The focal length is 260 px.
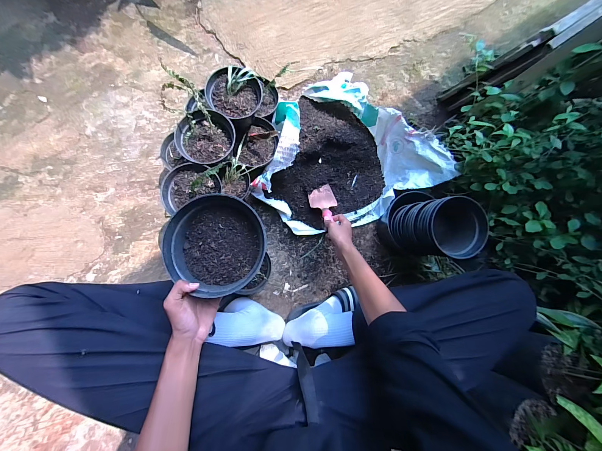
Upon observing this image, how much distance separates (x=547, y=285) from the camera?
632 millimetres

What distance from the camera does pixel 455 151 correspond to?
2.362 ft

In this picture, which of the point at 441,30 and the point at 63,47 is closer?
the point at 63,47

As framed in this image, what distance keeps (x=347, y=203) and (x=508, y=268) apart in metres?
0.451

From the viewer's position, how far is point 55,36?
74.9 centimetres

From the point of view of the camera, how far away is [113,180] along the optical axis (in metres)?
0.739

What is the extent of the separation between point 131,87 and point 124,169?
25.6 centimetres

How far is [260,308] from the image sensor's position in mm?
643

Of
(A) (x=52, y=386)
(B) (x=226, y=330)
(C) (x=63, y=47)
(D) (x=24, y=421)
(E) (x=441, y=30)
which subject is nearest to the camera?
(A) (x=52, y=386)

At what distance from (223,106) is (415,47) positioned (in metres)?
0.740

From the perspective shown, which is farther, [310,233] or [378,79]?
[378,79]

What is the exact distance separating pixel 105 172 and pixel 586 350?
1.297 metres

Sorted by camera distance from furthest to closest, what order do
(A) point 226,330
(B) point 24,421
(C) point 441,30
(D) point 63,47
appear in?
(C) point 441,30, (D) point 63,47, (B) point 24,421, (A) point 226,330

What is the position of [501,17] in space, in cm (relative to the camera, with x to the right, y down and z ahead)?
(75.7, -78.5, 96.5)

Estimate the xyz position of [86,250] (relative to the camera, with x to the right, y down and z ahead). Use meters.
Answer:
(-0.587, 0.069, 0.700)

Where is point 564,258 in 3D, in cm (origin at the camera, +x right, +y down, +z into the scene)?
(60.2, 7.5, 58.4)

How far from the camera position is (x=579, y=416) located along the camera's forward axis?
48.3cm

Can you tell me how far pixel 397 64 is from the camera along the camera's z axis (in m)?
0.898

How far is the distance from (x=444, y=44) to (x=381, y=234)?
0.751 metres

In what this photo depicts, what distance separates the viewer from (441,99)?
34.36 inches

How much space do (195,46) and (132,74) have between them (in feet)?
0.691

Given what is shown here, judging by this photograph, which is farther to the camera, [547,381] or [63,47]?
[63,47]

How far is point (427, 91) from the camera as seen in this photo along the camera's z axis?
0.901m
